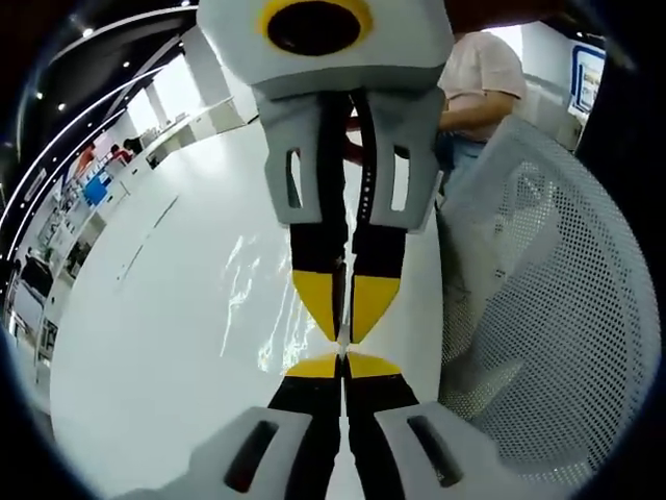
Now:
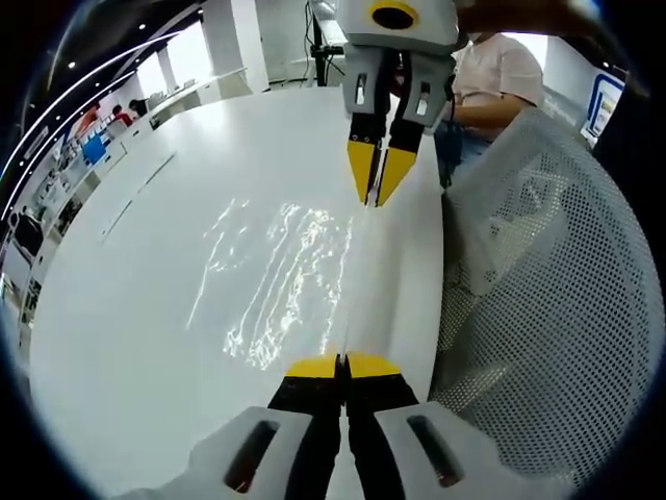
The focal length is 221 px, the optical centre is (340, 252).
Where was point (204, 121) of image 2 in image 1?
[203, 159]
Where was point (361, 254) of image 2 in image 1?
hidden
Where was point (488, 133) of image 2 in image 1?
[477, 133]
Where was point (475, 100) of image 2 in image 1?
[459, 102]
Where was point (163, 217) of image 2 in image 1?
[179, 256]
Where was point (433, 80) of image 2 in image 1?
moved
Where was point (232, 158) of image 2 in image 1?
[237, 195]
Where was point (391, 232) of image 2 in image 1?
hidden
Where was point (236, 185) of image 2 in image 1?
[245, 222]
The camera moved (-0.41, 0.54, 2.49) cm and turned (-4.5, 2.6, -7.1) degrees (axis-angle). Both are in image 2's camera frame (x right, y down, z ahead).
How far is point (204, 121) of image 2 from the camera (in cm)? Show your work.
Same point in image 1: (203, 159)
Lens distortion: too large to triangulate
Estimated depth ≈ 55.2 cm
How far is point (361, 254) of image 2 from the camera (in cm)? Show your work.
Same point in image 1: hidden, so can't triangulate
Estimated depth ≈ 20.4 cm
